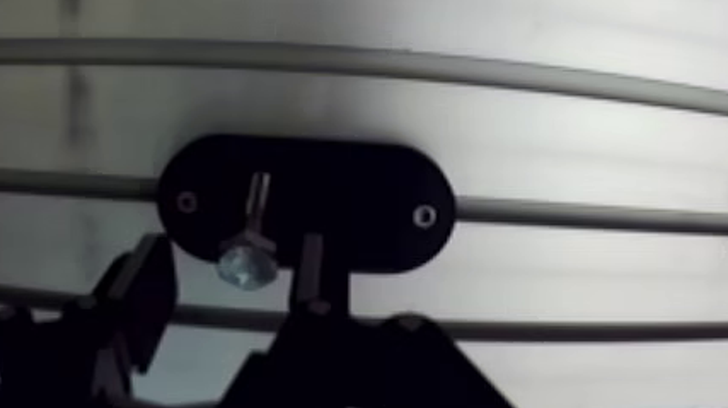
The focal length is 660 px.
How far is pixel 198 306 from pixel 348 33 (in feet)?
0.392

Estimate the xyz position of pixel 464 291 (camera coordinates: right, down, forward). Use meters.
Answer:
(0.038, 0.033, 0.246)

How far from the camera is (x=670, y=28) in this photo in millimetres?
216

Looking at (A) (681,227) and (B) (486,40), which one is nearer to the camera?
(B) (486,40)

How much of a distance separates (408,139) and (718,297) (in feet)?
0.510

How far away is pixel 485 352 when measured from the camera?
0.255 metres

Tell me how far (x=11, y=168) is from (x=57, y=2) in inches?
2.60

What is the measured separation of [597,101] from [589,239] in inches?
2.11

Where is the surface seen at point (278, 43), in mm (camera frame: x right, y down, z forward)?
(-29, -54, 215)

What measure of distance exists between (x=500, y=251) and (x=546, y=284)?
0.96 inches

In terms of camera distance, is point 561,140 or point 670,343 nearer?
point 561,140

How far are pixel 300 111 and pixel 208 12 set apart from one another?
1.84 inches

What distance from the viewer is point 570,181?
9.19 inches

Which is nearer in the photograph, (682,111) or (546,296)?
(682,111)

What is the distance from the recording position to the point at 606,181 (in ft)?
0.768

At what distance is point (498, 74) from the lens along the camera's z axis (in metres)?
0.226

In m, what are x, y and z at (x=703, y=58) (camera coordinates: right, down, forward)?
(0.129, -0.055, 0.220)

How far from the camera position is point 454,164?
0.756 feet

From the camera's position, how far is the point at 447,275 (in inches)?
9.58

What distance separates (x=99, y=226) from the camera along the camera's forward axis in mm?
232

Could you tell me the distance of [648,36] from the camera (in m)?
0.217
